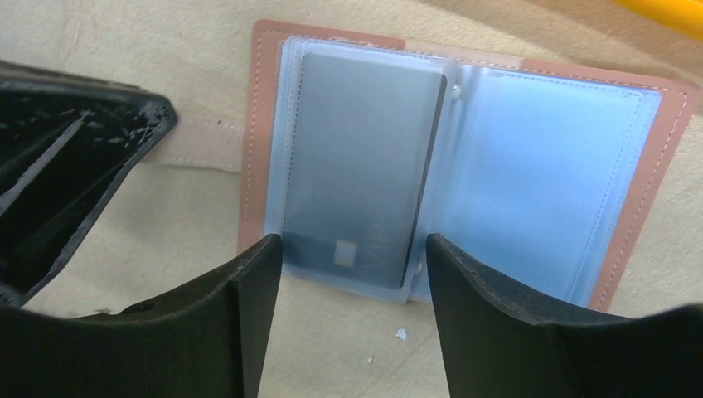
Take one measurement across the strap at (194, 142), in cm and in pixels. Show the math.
Physical size: about 2.2 cm
Edge pixels: (192, 167), (198, 117)
Size in pixels = sqrt((198 - 192)^2 + (167 - 117)^2) = 50 px
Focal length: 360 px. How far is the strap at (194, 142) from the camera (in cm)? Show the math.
Distance from the camera = focal length * physical size / size in pixels = 360 * 2.2 / 50 = 15.8 cm
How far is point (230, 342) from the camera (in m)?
0.087
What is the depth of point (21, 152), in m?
0.098
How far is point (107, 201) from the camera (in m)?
0.123
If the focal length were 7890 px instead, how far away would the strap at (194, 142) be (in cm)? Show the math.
Distance from the camera = focal length * physical size / size in pixels = 7890 * 2.2 / 50 = 347.2 cm
